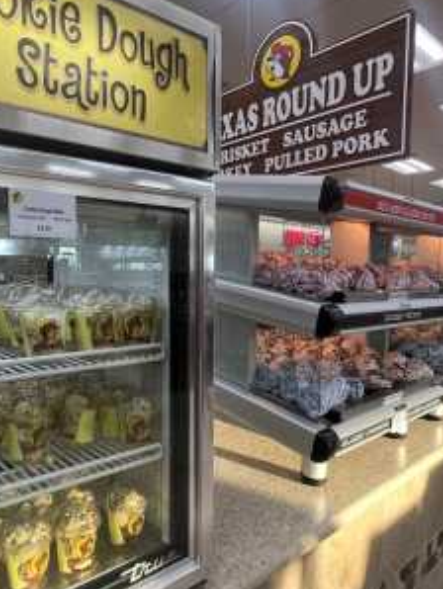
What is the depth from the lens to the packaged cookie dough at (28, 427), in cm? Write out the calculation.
Edges: (34, 383), (28, 462)
Actual size across the line of sight ≈ 19.7 cm
Size in pixels = sqrt((34 - 28)^2 + (462 - 383)^2) = 79 px
Focal length ≈ 460 px
Distance = focal length * actual size / size in pixels = 460 * 19.7 / 79 = 114.7 cm
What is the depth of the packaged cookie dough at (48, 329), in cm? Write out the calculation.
Edges: (20, 329), (70, 329)
Actual size across the line of sight ≈ 11.6 cm
Size in pixels = 70 - 20 = 50 px
Distance = focal length * actual size / size in pixels = 460 * 11.6 / 50 = 106.7 cm
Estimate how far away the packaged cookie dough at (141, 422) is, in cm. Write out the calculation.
Edges: (139, 396), (139, 443)
Actual size across the line of sight ≈ 12.4 cm
Size in pixels = 443 - 396 = 47 px
Distance = focal length * actual size / size in pixels = 460 * 12.4 / 47 = 121.4 cm
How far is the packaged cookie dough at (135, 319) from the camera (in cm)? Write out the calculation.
Edges: (138, 295), (138, 343)
Actual size across the line of sight ≈ 12.0 cm
Size in pixels = 343 - 295 = 48 px
Distance = focal length * actual size / size in pixels = 460 * 12.0 / 48 = 115.0 cm
